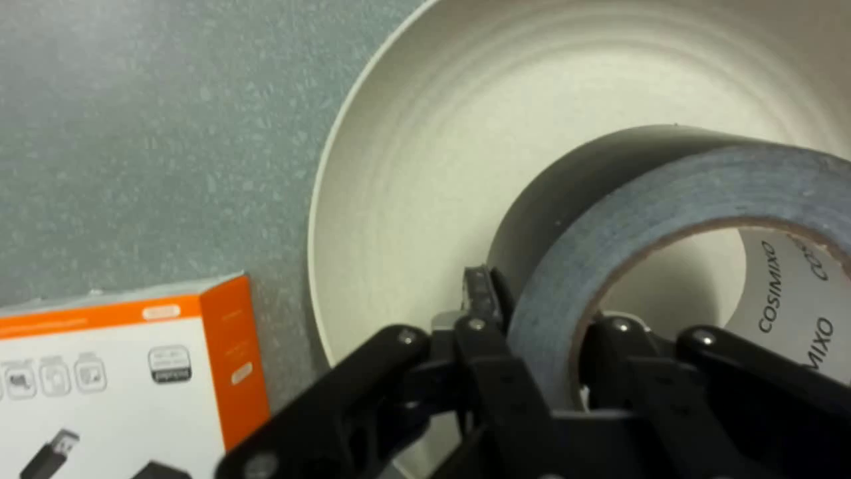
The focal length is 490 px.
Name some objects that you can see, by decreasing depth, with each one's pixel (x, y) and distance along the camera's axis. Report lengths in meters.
1. white plate: [423, 159], 0.224 m
2. orange and white box: [164, 381], 0.215 m

